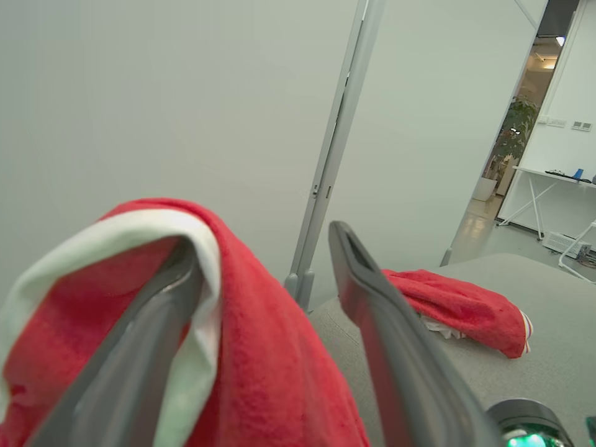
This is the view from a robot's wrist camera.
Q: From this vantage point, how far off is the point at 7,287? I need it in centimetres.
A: About 41.7 cm from the camera.
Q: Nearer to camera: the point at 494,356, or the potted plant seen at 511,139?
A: Closer: the point at 494,356
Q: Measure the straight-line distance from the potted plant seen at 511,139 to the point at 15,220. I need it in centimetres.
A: About 479.3 cm.
